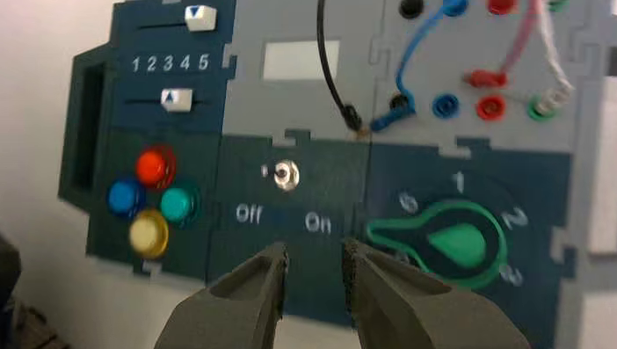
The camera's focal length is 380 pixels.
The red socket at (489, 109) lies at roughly 201mm from the camera.
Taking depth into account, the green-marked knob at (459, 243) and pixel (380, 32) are 128mm apart.
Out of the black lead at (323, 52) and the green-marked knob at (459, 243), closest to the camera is the green-marked knob.
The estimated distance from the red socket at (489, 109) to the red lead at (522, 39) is 40mm.
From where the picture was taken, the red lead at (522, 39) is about 201mm away.
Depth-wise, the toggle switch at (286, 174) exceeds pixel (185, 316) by 153mm.
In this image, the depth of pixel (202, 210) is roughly 248mm.
